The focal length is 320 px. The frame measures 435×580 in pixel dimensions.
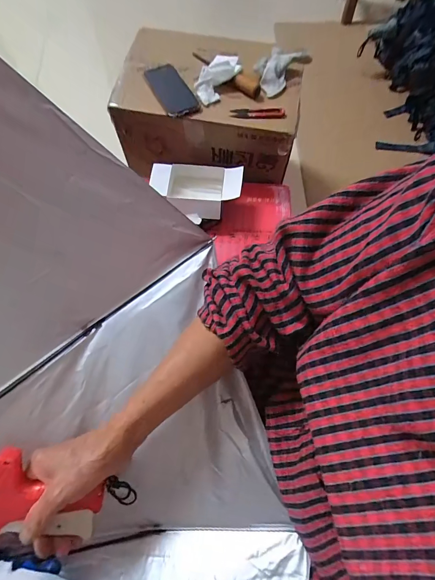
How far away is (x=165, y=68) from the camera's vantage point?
0.68m

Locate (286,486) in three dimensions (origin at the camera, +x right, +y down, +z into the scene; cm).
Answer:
(7.3, 21.0, 33.6)

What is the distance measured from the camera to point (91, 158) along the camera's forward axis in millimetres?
329

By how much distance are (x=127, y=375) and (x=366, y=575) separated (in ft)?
0.97

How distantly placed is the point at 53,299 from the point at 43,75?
1.24 meters

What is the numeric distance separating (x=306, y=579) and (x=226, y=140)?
760 mm

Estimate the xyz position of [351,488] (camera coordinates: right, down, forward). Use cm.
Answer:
(9.2, 13.6, 21.7)

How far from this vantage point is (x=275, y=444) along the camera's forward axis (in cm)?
35.4

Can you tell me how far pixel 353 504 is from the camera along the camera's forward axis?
21.4 cm

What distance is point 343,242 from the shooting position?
0.850 feet

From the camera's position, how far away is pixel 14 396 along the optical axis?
34.8cm

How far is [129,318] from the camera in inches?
15.80

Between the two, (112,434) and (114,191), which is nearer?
(112,434)

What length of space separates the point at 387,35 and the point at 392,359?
164.1cm

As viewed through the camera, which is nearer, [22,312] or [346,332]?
[346,332]

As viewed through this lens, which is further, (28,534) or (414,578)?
(28,534)

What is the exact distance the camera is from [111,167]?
337mm

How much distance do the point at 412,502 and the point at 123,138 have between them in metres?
0.82

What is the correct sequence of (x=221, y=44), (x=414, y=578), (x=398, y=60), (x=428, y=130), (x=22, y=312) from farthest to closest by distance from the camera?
(x=398, y=60) > (x=428, y=130) > (x=221, y=44) > (x=22, y=312) > (x=414, y=578)

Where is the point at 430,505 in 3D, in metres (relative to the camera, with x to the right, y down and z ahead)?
(0.127, 0.129, 0.188)

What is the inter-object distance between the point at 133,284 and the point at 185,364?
139 mm

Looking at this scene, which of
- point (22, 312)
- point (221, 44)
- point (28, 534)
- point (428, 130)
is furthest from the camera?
point (428, 130)

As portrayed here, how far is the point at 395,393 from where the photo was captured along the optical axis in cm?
20.7
